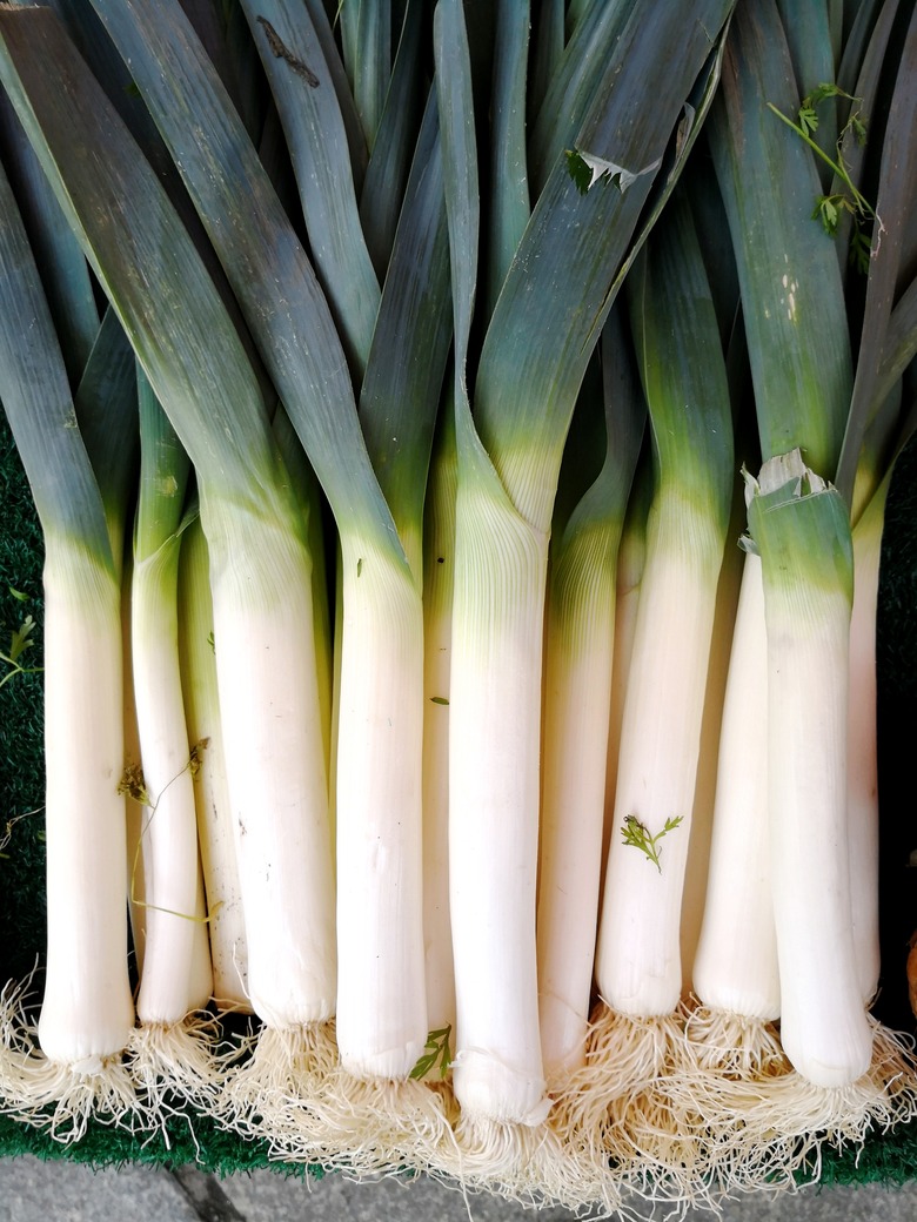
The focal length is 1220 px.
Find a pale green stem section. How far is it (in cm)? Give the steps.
Position in the image: (497, 804)
Edges: (473, 471), (497, 1118)
Size in pixels = √((497 − 473)² + (1118 − 471)²) = 647 px
Actual size ≈ 25.0 cm
Distance = focal length × actual size / size in pixels = 1220 × 25.0 / 647 = 47.1 cm
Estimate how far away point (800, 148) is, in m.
0.46
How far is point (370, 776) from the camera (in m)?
0.48
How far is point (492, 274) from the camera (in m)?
0.47
